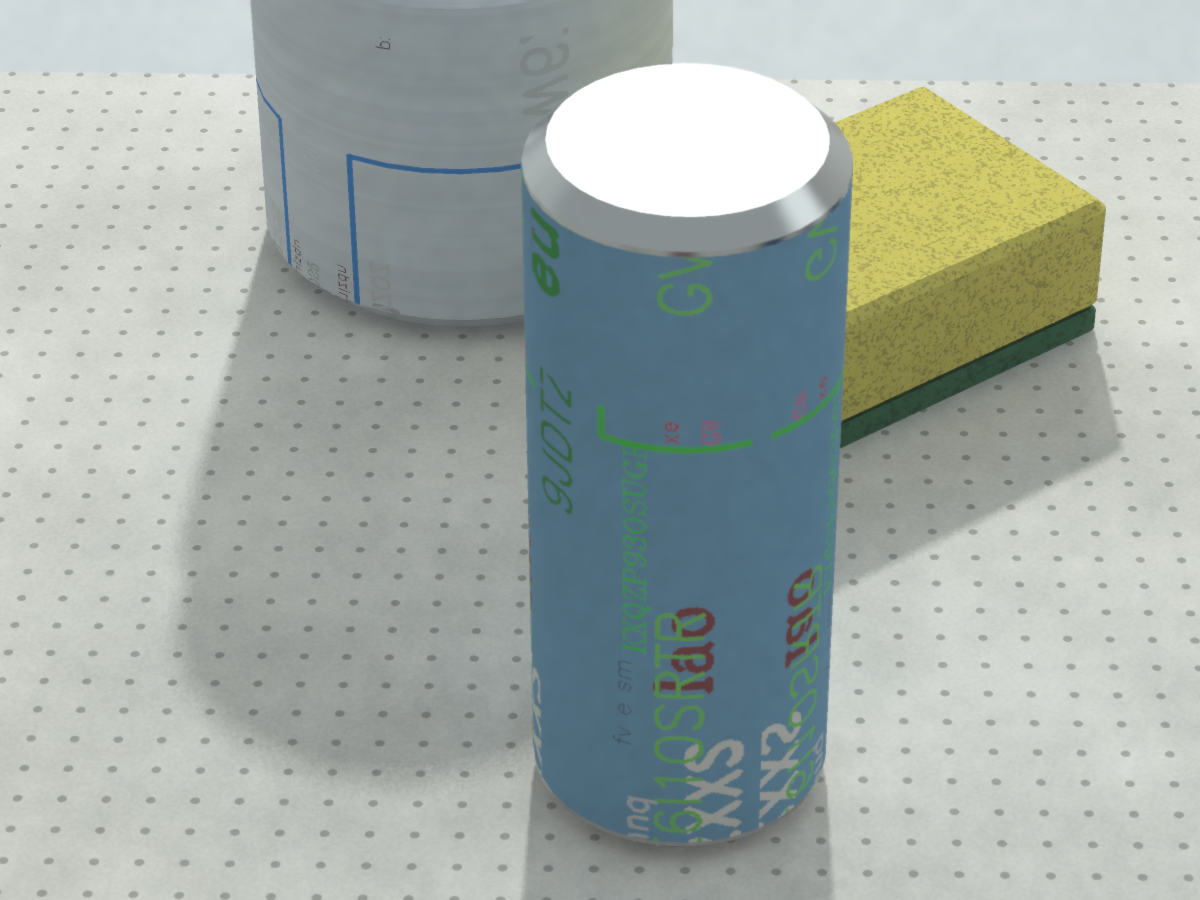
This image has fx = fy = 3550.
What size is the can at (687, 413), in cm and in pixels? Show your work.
Actual span ≈ 13.9 cm
Endpoints: (687, 64), (687, 846)
Span in pixels = 846 - 64 = 782 px
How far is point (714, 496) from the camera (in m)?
0.576
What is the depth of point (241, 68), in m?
2.063
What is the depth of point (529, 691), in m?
0.662
